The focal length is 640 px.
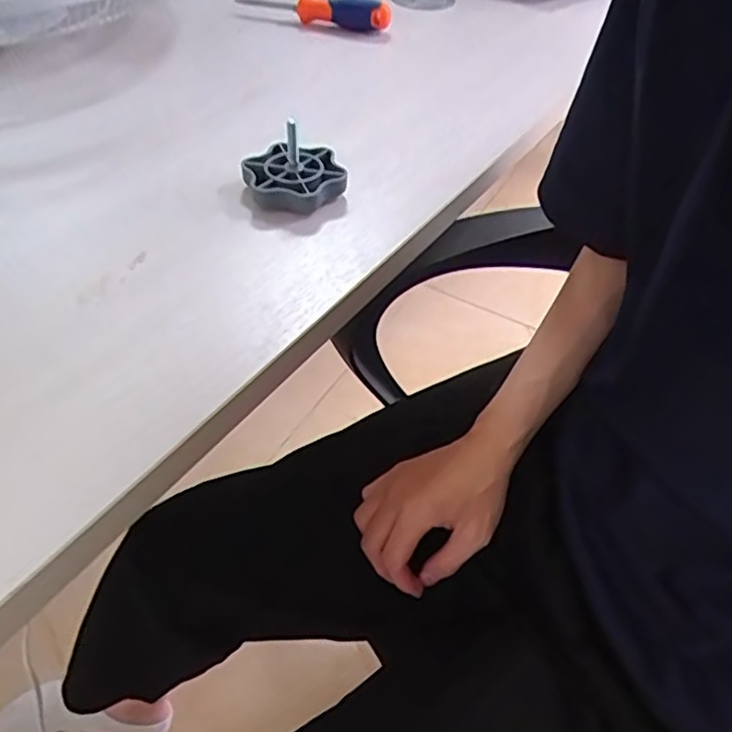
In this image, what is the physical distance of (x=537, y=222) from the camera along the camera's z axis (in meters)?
0.634

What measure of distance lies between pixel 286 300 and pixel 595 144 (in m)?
0.221

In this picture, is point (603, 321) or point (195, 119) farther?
point (195, 119)

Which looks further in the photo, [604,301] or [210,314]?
[604,301]

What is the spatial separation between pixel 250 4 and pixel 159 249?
42.0 cm

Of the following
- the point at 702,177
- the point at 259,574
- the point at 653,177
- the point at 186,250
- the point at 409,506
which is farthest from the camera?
the point at 259,574

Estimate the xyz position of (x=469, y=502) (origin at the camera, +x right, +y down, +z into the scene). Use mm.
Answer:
(78, 102, 481)

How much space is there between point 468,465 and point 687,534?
0.156 m

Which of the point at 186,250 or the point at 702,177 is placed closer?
the point at 702,177

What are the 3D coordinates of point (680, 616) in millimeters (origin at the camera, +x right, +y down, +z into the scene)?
(207, 165, 423)

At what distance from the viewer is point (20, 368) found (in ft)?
1.162

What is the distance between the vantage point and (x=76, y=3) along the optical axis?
54.5cm

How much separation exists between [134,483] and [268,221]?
0.226 m

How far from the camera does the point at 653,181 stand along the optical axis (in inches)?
14.25

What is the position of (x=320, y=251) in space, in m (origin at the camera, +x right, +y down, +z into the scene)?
(-0.031, -0.078, 0.440)

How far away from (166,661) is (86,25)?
0.609m

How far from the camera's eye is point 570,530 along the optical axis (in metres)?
0.476

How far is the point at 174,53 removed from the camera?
2.035 feet

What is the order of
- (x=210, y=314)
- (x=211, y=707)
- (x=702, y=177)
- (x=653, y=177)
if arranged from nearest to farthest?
(x=702, y=177)
(x=653, y=177)
(x=210, y=314)
(x=211, y=707)

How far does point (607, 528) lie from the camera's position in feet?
1.507

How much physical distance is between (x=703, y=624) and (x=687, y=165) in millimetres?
288

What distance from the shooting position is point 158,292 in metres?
0.410

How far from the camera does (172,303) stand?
402 mm
